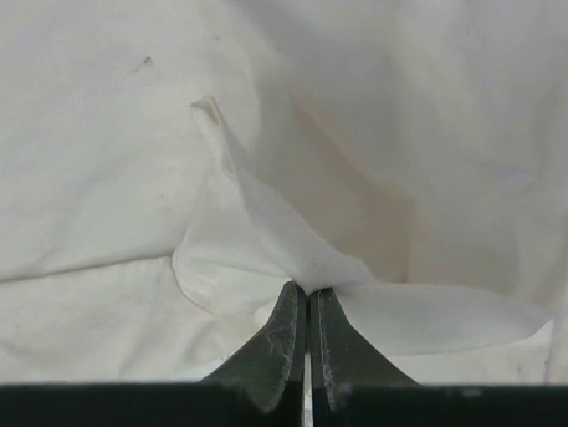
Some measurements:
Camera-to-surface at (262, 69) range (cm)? 25.4 centimetres.
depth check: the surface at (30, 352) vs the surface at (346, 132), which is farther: The surface at (30, 352).
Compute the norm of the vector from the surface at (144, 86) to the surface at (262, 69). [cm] 6.7 centimetres.
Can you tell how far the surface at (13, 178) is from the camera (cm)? 30.1 centimetres.
